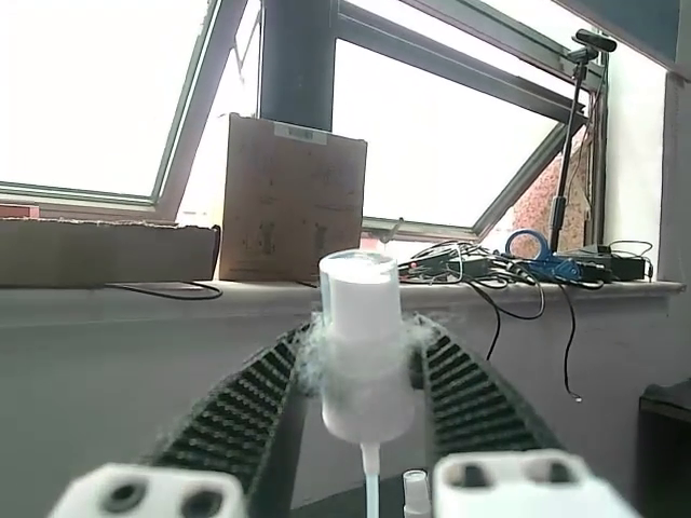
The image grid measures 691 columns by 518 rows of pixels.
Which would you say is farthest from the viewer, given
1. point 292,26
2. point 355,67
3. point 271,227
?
point 355,67

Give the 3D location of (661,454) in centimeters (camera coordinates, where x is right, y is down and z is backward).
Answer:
(76.0, 47.3, -117.0)

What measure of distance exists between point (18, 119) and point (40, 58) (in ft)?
0.377

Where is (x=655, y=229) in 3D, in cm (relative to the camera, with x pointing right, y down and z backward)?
(75.4, -7.0, -118.8)

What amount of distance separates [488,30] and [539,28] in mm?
210

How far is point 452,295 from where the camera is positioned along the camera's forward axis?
2.359 feet

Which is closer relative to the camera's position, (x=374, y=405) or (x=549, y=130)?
(x=374, y=405)

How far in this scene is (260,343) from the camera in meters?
0.528

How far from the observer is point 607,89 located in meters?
1.319

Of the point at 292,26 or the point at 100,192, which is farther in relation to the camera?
the point at 100,192

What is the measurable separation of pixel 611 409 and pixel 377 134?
79.7 cm

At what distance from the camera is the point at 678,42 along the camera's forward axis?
123.8 cm

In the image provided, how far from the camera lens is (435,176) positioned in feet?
4.425

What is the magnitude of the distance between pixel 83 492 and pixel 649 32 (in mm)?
1445

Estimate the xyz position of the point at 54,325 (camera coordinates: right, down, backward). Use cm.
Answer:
(-24.6, 5.7, -41.4)

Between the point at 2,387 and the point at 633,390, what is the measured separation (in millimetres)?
1176

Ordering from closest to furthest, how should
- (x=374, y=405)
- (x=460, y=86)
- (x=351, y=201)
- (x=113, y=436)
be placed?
(x=374, y=405) < (x=113, y=436) < (x=351, y=201) < (x=460, y=86)

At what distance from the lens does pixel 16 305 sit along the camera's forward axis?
0.401 metres

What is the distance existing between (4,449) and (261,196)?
351 millimetres

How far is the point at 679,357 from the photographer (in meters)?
1.250

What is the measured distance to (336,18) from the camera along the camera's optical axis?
2.592 feet

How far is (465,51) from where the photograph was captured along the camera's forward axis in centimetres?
114.4

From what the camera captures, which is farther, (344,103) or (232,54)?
(344,103)
